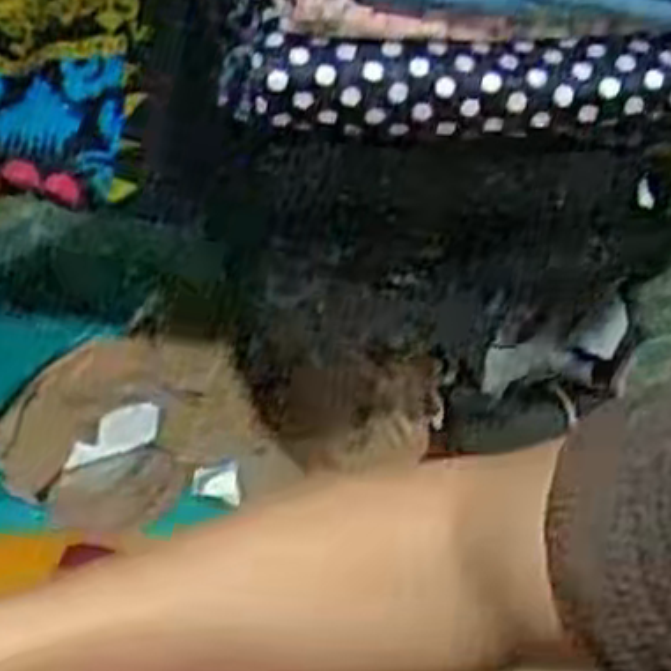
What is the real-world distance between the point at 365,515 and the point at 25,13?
0.580m

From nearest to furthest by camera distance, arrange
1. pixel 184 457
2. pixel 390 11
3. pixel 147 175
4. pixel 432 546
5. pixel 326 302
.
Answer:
pixel 432 546 → pixel 390 11 → pixel 147 175 → pixel 326 302 → pixel 184 457

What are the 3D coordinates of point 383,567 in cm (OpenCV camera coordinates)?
(1.5, 7.4, 44.7)

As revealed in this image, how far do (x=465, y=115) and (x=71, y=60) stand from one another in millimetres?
259

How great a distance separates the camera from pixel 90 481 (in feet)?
3.082

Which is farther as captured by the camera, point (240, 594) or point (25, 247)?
point (25, 247)

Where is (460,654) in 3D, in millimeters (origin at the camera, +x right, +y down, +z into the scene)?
(40, 103, 457)

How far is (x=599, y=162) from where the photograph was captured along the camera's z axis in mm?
782

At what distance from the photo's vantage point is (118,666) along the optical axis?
0.459 m

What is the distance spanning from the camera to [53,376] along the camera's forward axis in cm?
97.9

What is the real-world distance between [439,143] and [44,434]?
369mm

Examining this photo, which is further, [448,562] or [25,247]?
[25,247]

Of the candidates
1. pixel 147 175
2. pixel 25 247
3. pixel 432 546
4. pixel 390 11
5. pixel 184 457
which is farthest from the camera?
pixel 25 247

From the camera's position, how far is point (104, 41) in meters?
0.852

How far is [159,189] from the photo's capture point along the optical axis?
0.793 m

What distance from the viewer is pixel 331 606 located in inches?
17.76

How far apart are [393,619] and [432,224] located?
383 mm

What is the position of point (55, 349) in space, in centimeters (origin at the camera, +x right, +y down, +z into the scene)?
(-20.6, 1.0, 102.0)

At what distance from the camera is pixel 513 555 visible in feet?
1.452

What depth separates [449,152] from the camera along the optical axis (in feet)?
2.453

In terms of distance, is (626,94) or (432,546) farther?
(626,94)

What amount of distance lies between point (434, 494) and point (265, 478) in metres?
0.538

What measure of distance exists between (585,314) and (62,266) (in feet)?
1.441
